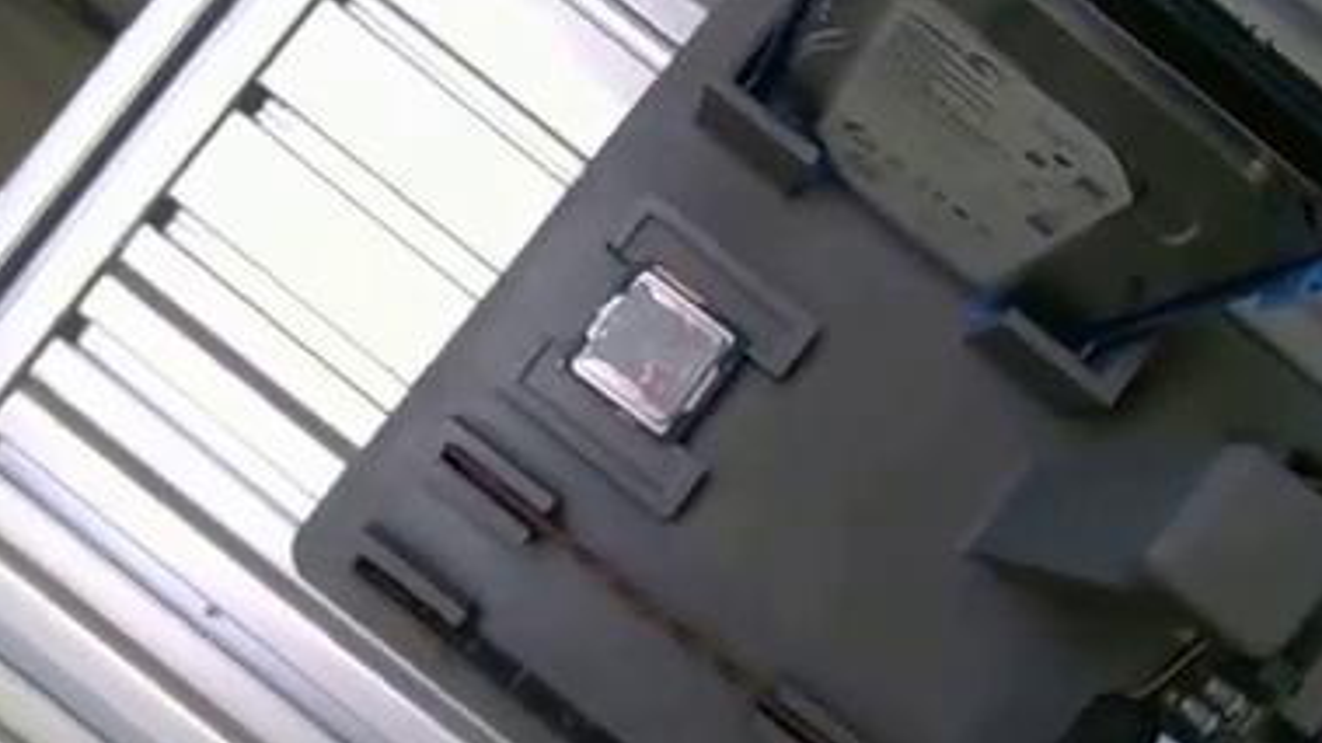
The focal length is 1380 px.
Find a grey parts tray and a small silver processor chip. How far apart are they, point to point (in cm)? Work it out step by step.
Grey parts tray: at (664, 531), depth: about 36.8 cm
Small silver processor chip: at (657, 350), depth: about 35.6 cm
Difference in the image plane: about 4.7 cm
Depth difference = 36.8 - 35.6 = 1.2 cm
Straight-line distance = sqrt(difference in the image plane^2 + depth difference^2) = sqrt(4.7^2 + 1.2^2) = 4.9 cm
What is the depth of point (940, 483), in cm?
36.9
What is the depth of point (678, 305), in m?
0.357
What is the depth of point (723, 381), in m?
0.366
